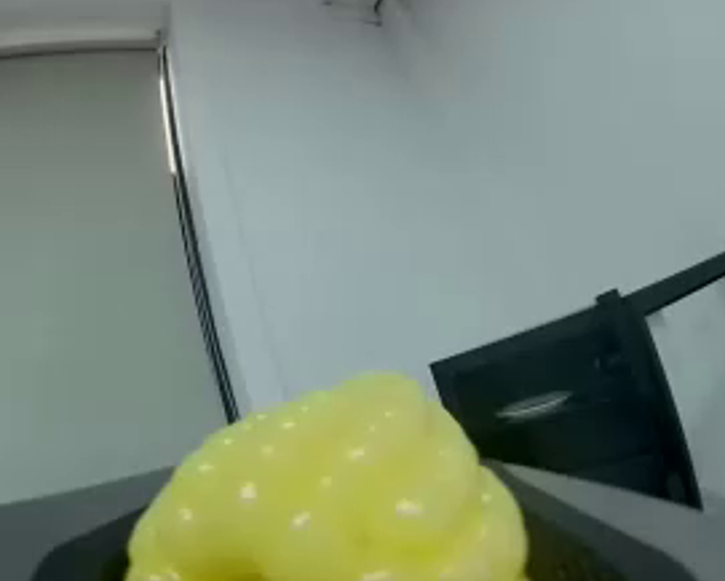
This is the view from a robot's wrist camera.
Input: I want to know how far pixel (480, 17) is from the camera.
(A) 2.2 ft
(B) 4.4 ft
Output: (B)
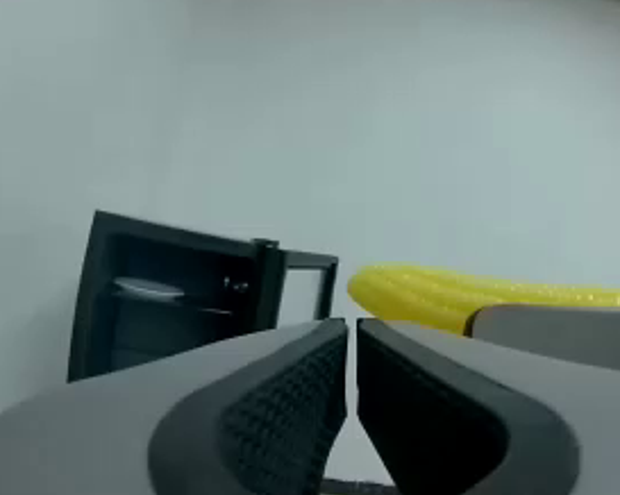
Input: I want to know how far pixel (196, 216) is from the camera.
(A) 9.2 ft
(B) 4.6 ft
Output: (B)
